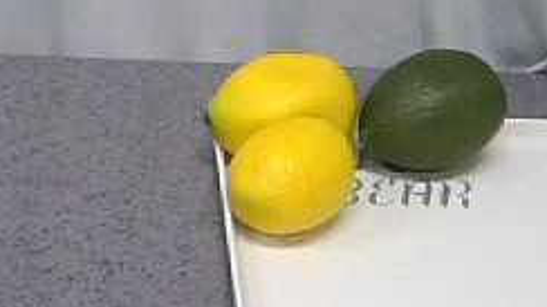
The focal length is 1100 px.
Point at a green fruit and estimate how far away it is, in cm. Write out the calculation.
Location: (436, 106)
Edge pixels: (362, 110), (505, 110)
Span in the image = 505 - 362 = 143 px
True span ≈ 7.8 cm
Depth = focal length · true span / span in the image = 1100 · 7.8 / 143 = 60.0 cm
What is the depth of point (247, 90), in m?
0.600
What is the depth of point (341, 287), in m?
0.537
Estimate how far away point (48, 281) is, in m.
0.530
